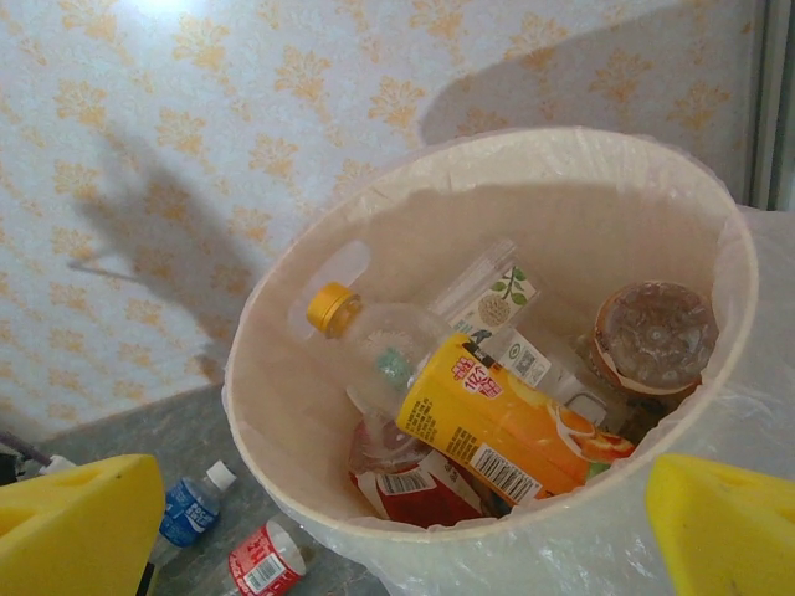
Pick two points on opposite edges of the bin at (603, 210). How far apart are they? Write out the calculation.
True span ≈ 23.4 cm
Edge pixels: (230, 361), (737, 361)
Apparent span = 737 − 230 = 507 px
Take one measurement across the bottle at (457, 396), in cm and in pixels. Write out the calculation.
True span ≈ 5.5 cm
Edge pixels: (428, 444), (485, 354)
Apparent span = √((485 − 428)² + (444 − 354)²) = 107 px
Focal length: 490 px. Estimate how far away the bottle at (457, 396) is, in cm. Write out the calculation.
Depth = focal length × true span ÷ apparent span = 490 × 5.5 ÷ 107 = 25.2 cm
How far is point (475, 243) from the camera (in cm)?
35.5
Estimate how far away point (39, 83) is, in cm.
46.4
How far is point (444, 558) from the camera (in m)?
0.151
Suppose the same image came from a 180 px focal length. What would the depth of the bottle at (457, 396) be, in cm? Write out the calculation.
Depth = focal length × true span ÷ apparent span = 180 × 5.5 ÷ 107 = 9.3 cm
